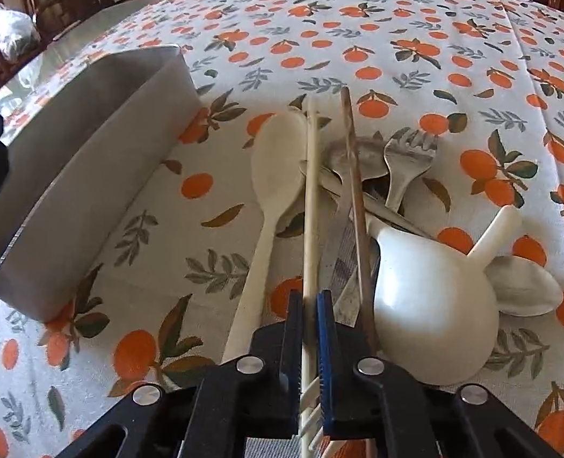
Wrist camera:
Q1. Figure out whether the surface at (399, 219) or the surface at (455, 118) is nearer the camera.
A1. the surface at (399, 219)

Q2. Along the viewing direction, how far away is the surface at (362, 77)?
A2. about 23.6 centimetres

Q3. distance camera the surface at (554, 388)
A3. about 9.3 centimetres

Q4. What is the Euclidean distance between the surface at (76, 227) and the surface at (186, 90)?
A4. about 12.4 centimetres

